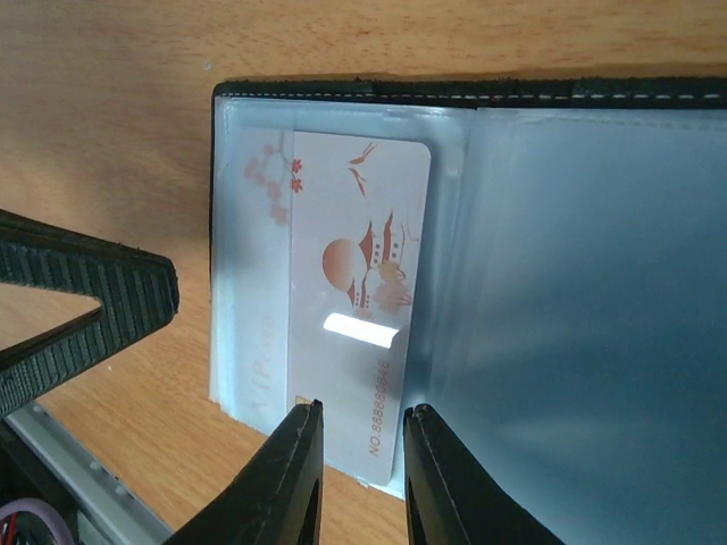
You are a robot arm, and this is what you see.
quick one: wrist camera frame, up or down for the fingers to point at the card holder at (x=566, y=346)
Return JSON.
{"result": "up"}
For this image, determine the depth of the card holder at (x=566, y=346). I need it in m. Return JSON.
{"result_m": 0.081}
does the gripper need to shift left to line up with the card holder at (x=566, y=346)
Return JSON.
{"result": false}
